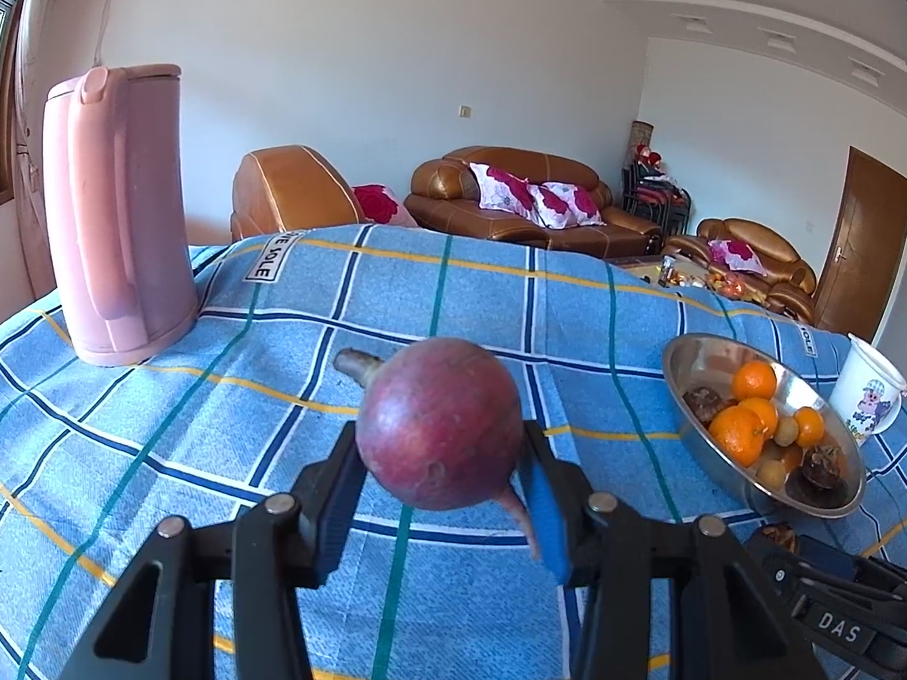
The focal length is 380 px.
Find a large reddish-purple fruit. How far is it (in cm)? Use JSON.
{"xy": [440, 415], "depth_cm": 8.6}
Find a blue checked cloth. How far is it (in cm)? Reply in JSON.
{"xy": [436, 617], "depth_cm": 12.5}
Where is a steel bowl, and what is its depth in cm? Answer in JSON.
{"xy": [696, 361], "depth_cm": 29.9}
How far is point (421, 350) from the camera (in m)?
0.097
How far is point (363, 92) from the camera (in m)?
2.066
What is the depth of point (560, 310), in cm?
32.0
